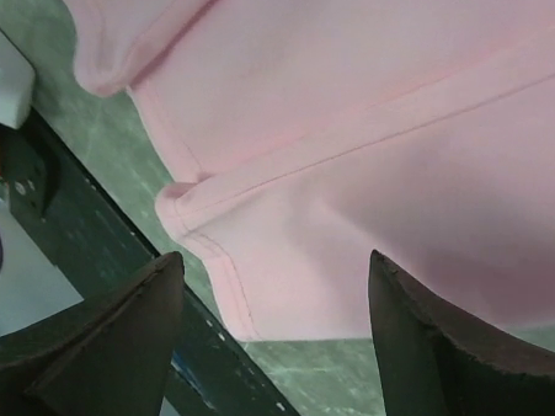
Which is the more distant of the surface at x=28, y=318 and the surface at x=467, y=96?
The surface at x=28, y=318
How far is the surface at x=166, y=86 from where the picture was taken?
Approx. 229mm
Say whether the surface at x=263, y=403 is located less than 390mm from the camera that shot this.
Yes
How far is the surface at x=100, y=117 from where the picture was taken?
Approx. 278mm
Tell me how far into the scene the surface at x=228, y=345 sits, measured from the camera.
Approx. 290mm
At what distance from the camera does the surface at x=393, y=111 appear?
Approx. 159mm
